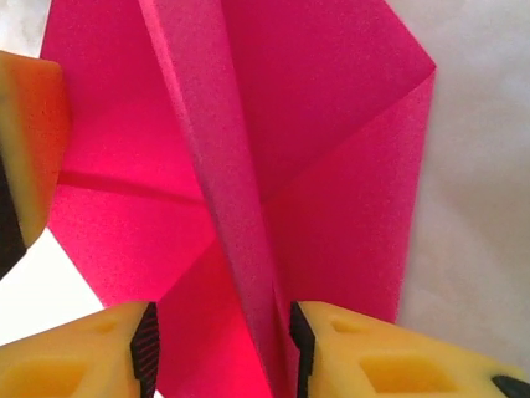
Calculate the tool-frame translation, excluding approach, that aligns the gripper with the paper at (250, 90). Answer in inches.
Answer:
Right: 0.2 inches, then up: 1.4 inches.
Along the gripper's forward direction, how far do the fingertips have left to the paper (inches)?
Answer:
1.2 inches.
